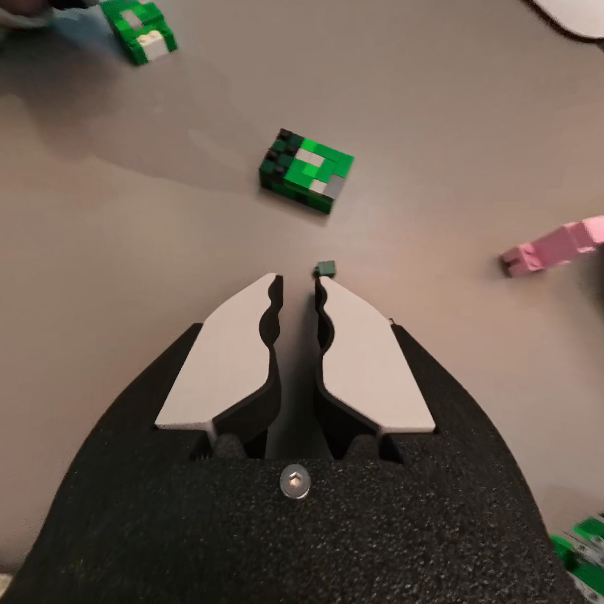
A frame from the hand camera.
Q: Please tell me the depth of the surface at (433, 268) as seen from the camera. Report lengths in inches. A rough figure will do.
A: 6 in
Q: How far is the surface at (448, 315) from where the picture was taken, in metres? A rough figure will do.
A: 0.15 m
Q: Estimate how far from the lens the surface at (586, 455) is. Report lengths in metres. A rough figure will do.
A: 0.14 m
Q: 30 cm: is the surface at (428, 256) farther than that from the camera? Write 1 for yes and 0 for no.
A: 0
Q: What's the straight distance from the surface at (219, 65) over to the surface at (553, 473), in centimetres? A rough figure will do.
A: 33 cm
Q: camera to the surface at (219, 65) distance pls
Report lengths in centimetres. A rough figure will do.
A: 19 cm
